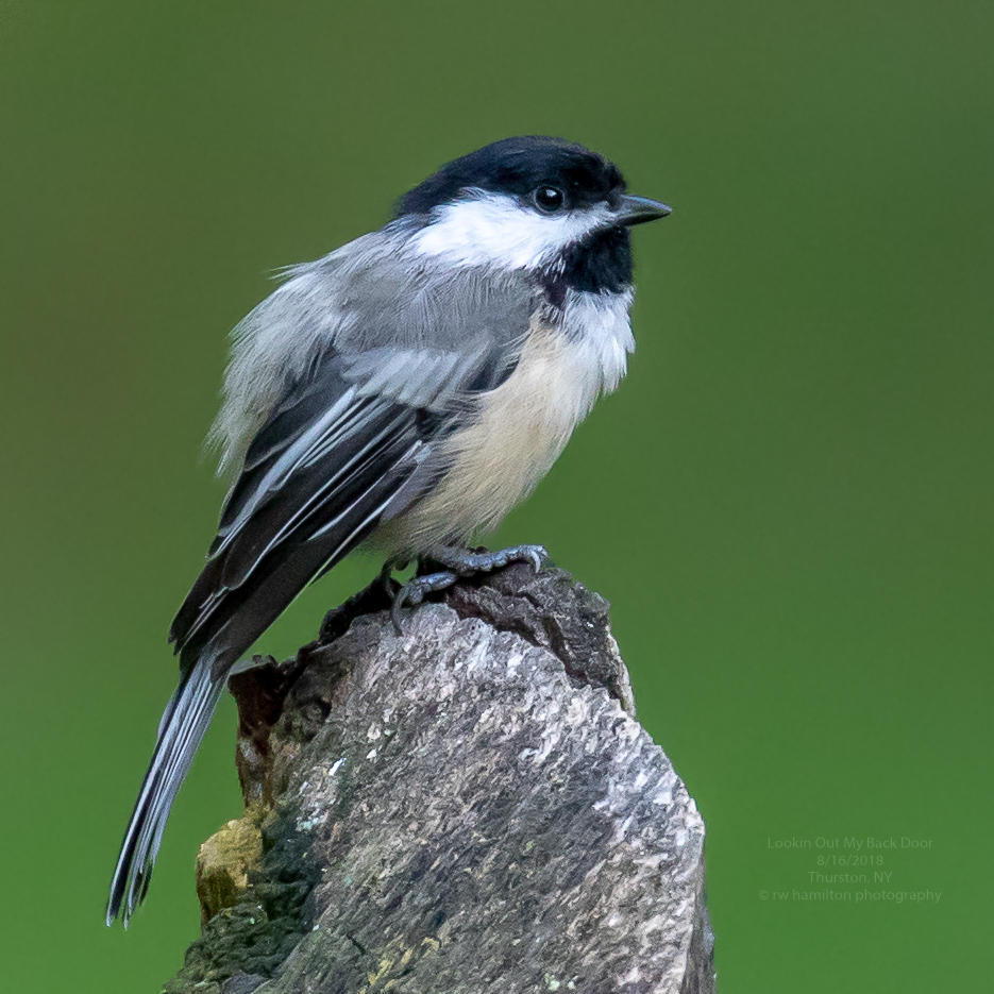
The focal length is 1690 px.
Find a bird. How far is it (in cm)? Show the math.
Pixel: (399, 413)
Opposite edges: (106, 917), (590, 152)
Apparent span = √((590 - 106)² + (917 - 152)²) = 905 px
Actual span ≈ 12.0 cm
Distance = focal length × actual span / apparent span = 1690 × 12.0 / 905 = 22.4 cm
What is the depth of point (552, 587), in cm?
21.1
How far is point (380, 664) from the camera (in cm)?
20.4
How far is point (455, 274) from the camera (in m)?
0.23
